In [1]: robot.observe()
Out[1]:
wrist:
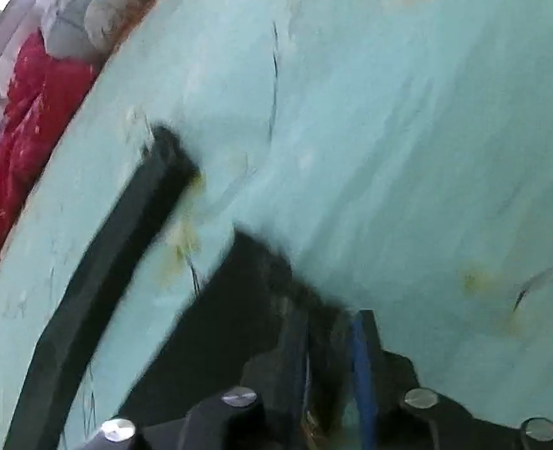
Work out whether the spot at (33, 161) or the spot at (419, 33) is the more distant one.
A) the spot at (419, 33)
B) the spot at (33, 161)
B) the spot at (33, 161)

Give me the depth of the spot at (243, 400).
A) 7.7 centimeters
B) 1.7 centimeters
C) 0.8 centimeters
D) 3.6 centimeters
A) 7.7 centimeters

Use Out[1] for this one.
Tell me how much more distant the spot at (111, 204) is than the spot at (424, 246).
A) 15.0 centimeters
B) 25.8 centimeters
B) 25.8 centimeters

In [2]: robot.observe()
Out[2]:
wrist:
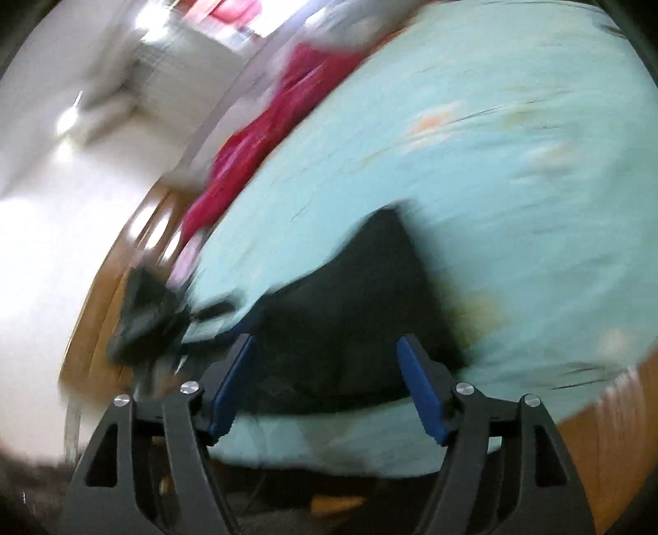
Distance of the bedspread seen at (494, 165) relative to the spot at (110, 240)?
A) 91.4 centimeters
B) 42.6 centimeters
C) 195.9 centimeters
C) 195.9 centimeters

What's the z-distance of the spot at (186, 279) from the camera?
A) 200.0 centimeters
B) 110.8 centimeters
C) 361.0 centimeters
B) 110.8 centimeters

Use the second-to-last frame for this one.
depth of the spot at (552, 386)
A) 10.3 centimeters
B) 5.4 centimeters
A) 10.3 centimeters

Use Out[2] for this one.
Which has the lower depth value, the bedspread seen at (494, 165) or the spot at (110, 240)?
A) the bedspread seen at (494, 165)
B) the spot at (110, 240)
A) the bedspread seen at (494, 165)

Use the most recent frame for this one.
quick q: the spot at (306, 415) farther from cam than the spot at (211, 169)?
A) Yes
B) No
B) No

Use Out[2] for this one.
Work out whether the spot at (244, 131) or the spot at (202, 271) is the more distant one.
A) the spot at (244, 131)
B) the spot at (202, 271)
A) the spot at (244, 131)

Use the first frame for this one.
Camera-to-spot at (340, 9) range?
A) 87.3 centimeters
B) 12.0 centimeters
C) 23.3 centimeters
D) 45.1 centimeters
C) 23.3 centimeters

